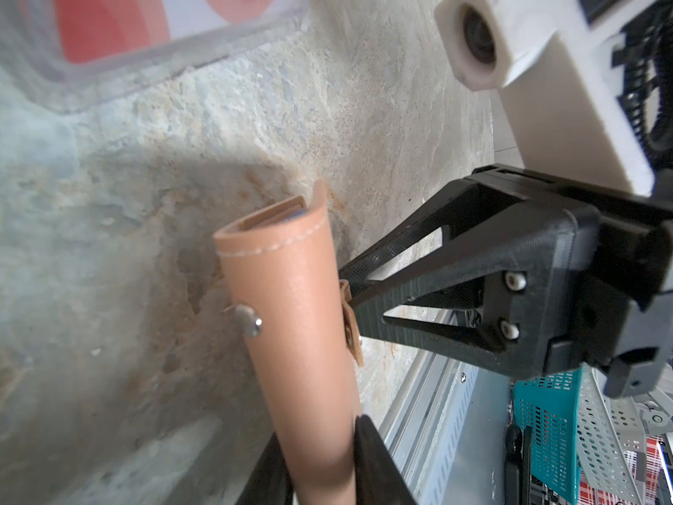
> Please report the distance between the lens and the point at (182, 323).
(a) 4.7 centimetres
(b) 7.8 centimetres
b
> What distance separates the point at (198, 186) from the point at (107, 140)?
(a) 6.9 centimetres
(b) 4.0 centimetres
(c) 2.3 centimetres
c
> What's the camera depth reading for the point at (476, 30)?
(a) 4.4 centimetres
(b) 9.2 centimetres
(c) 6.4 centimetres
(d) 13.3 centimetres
b
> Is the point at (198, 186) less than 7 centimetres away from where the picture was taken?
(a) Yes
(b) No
b
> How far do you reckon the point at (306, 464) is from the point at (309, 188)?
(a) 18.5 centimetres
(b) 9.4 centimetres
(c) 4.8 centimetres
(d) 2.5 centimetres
b
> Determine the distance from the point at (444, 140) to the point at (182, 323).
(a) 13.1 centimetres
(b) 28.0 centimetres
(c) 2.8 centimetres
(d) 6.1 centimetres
b
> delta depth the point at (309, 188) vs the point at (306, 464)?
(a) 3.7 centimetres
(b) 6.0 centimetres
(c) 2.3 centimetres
b
